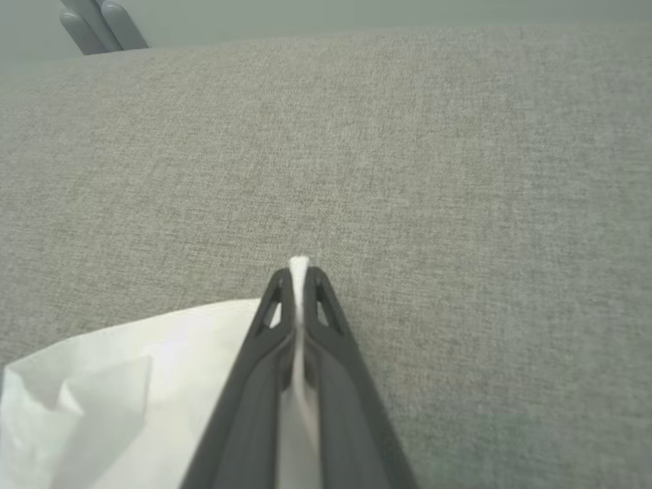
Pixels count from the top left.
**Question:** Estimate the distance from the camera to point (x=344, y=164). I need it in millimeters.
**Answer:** 148 mm

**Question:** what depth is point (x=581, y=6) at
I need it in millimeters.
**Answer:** 393 mm

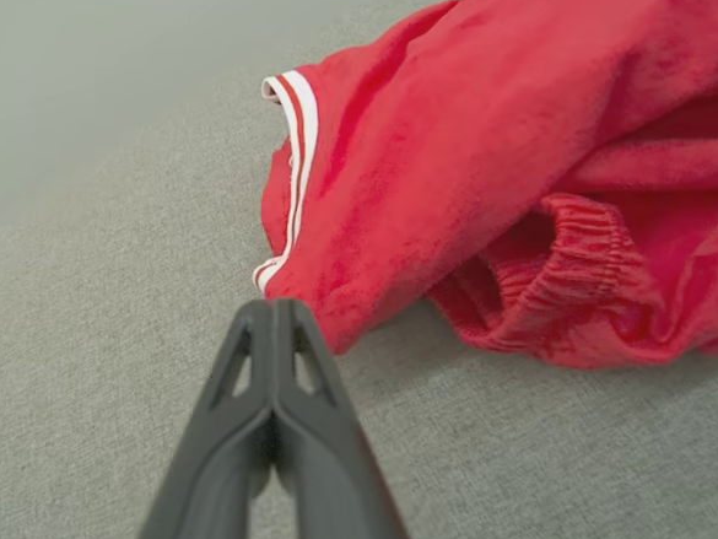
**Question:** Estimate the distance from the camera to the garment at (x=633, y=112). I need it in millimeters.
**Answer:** 165 mm

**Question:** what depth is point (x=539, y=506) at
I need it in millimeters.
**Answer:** 173 mm

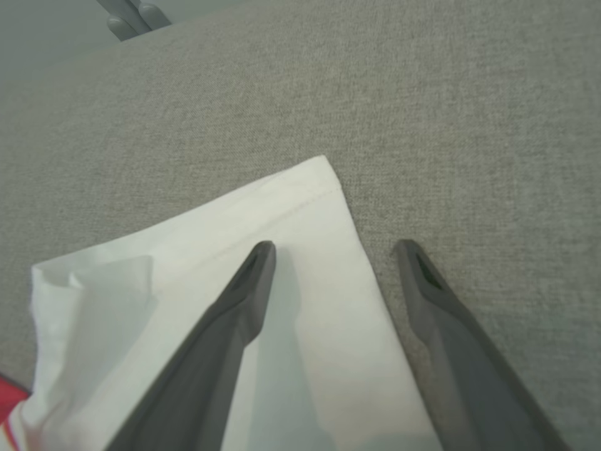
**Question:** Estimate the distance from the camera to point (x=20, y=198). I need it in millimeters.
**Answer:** 182 mm

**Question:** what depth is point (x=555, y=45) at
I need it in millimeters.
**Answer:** 102 mm

